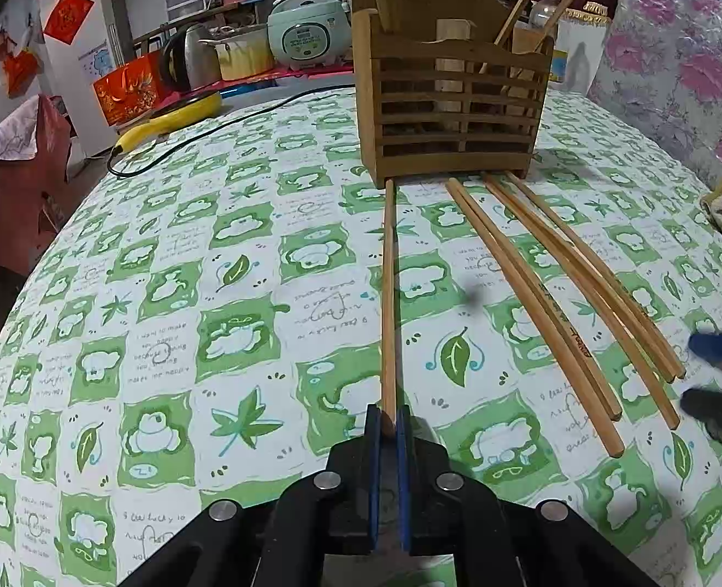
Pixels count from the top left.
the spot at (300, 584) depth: 42 mm
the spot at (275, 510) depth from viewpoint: 64 mm
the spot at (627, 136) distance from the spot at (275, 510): 683 mm
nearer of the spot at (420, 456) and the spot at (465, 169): the spot at (420, 456)
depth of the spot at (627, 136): 407 mm
